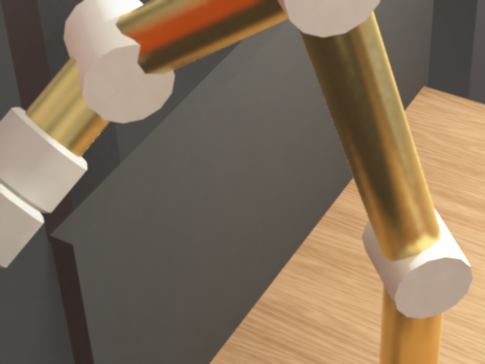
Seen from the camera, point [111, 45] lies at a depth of 81.5 cm.
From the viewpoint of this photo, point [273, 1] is 76.0 cm away.
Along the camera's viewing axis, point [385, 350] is 101.3 cm out.
